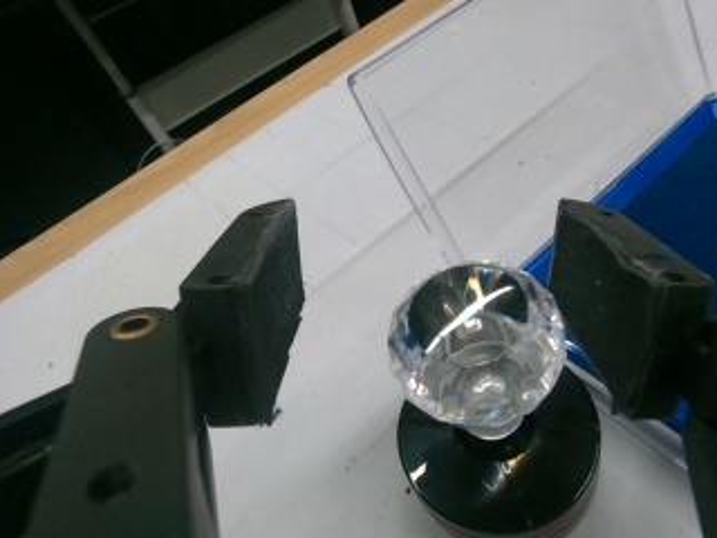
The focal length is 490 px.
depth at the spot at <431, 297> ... 9cm
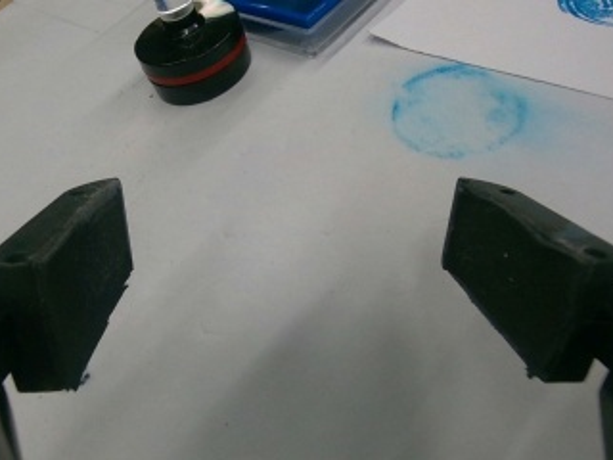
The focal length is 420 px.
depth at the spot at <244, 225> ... 15cm
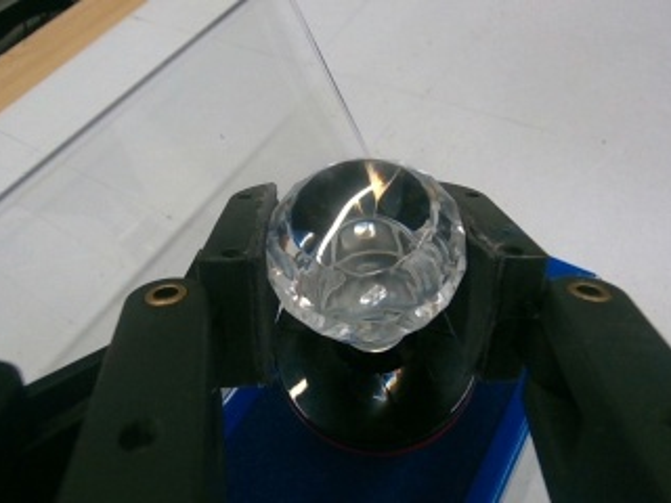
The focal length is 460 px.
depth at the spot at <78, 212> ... 21cm
